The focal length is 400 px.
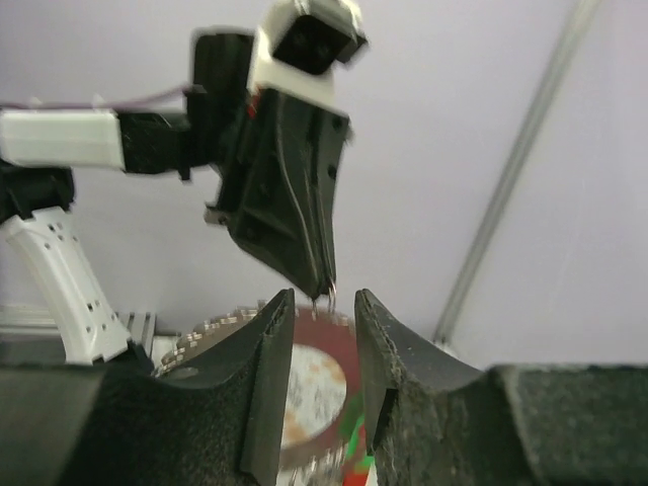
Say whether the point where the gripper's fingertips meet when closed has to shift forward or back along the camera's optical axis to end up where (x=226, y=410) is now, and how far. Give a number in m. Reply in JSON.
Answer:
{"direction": "back", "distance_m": 0.098}

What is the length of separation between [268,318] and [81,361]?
464 mm

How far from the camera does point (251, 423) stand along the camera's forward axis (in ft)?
0.222

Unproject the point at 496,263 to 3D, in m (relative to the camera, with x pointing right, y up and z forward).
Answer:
(0.402, -0.039, 0.941)

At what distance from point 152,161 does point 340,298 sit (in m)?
0.669

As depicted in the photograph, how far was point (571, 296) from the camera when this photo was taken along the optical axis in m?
0.754

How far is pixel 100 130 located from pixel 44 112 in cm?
8.4

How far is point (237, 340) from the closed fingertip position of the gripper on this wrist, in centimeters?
5.8

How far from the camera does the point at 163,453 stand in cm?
4.1

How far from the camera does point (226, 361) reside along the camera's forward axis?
81 mm

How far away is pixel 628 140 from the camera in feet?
2.249

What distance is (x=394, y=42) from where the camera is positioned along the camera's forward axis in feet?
2.376

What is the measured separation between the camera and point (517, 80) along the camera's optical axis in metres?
0.822

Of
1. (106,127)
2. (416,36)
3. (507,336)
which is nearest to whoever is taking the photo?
(106,127)

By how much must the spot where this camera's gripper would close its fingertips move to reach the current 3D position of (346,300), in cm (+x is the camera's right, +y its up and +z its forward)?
(4.7, -10.8, 80.6)

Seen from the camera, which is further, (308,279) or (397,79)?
(397,79)

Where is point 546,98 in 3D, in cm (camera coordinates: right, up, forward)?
(46.5, 31.6, 83.4)

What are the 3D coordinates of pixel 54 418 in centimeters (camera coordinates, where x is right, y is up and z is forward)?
(-2.2, -1.4, 3.2)

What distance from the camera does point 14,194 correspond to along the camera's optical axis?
16.92 inches

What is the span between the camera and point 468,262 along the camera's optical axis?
993mm

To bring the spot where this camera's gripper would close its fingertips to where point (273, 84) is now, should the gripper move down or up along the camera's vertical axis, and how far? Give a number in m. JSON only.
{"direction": "up", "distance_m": 0.117}

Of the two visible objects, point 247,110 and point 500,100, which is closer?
point 247,110

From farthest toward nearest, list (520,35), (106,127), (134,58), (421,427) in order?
(520,35), (134,58), (106,127), (421,427)

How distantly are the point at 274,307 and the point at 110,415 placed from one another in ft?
0.292

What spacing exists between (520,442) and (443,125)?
86.8cm

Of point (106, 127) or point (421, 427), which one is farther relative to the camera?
point (106, 127)

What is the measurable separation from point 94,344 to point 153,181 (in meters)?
0.350
